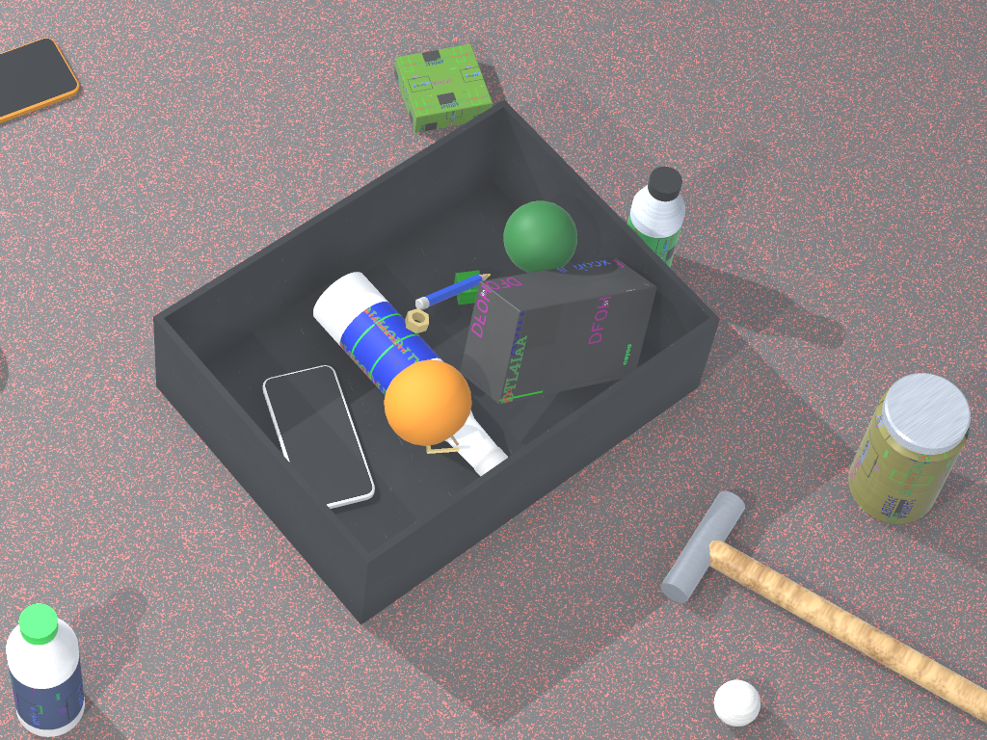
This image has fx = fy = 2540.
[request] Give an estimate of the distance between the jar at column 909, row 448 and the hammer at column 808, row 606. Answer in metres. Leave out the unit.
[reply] 0.17
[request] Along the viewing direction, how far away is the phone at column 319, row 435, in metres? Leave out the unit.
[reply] 2.28
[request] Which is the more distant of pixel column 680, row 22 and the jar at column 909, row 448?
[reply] pixel column 680, row 22
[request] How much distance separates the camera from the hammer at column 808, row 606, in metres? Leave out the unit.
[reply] 2.23
